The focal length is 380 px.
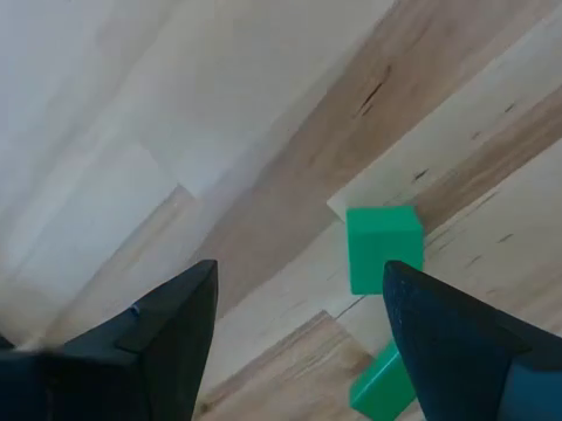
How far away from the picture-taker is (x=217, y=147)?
0.187m

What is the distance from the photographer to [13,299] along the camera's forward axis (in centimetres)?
23.9

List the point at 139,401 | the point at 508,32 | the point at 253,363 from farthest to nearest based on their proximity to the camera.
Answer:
the point at 253,363
the point at 508,32
the point at 139,401

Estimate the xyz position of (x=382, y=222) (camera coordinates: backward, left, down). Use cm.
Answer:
(-16.8, -4.4, 0.5)

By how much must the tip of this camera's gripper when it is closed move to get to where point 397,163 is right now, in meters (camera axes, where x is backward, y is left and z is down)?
(-0.067, -0.046, -0.042)

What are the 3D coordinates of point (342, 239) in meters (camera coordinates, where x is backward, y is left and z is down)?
(-0.192, -0.031, 0.014)

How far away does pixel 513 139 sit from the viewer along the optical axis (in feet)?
0.544

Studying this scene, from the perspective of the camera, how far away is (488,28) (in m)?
0.154

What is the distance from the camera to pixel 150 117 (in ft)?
0.614

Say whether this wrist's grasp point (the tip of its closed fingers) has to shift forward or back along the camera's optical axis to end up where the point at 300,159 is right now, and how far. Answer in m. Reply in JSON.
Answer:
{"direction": "forward", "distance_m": 0.073}

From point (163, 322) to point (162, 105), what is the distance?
5.56 inches

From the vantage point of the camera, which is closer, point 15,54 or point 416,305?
point 416,305

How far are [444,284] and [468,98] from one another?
0.351 ft

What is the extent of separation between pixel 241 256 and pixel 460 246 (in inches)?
4.32

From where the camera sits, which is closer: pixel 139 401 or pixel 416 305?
pixel 139 401

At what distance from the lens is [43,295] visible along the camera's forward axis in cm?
23.3

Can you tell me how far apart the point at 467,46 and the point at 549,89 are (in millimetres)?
38

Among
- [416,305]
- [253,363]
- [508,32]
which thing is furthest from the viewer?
[253,363]

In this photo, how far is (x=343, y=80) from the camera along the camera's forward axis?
16.9 cm

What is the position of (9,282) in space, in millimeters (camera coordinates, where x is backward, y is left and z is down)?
(-234, 172, 46)

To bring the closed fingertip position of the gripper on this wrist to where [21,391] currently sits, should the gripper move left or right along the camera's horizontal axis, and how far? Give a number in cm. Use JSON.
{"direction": "left", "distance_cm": 3.2}

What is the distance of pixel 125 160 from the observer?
0.196 m

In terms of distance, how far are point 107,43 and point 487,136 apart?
0.180 m

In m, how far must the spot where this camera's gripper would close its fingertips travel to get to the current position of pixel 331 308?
0.103

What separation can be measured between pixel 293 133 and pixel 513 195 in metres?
0.104

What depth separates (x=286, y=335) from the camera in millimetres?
215
